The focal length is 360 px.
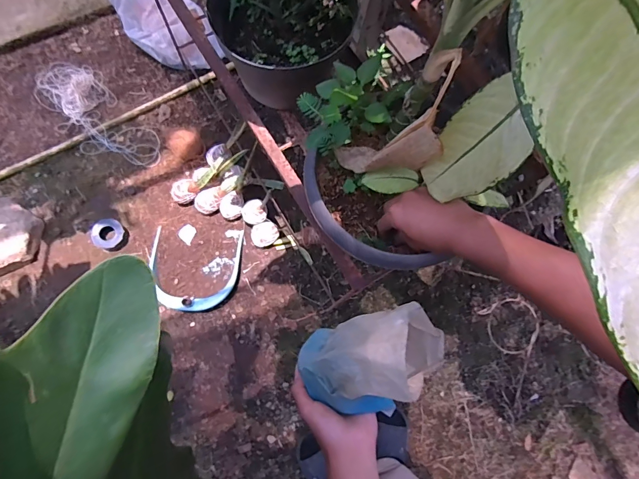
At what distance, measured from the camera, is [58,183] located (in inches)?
43.86

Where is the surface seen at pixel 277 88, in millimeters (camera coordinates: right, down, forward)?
(-80, -290, 697)

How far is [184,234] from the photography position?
106.8 cm

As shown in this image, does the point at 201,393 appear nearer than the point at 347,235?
No

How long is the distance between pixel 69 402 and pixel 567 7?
0.28 meters

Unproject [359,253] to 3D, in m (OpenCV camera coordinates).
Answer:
(0.048, 0.017, 0.433)

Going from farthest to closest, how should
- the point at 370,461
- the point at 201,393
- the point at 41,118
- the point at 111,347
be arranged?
the point at 41,118, the point at 201,393, the point at 370,461, the point at 111,347

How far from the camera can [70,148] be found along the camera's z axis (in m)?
1.13

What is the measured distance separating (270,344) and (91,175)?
0.77m

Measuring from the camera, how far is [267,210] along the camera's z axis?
3.525 feet

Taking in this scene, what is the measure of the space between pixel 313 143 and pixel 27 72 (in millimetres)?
1285

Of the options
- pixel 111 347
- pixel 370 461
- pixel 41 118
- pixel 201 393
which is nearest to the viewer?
pixel 111 347

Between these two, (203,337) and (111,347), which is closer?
(111,347)

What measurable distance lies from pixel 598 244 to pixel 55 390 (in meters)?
0.22

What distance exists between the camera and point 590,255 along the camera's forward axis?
0.433 feet

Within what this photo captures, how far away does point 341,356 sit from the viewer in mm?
336

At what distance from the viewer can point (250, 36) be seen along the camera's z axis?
58.8 centimetres

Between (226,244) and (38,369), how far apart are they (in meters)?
0.96

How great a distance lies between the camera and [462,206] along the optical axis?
378 mm

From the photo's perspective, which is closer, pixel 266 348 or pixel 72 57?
pixel 266 348

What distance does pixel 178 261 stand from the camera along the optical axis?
105.5cm

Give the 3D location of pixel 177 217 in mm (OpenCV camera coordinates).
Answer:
(-431, -68, 1099)

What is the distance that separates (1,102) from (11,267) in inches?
21.95
